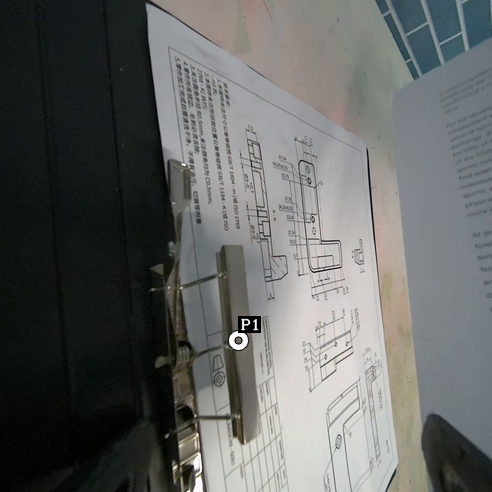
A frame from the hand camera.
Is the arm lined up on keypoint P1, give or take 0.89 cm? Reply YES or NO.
NO

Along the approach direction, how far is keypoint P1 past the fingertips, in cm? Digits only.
3.3

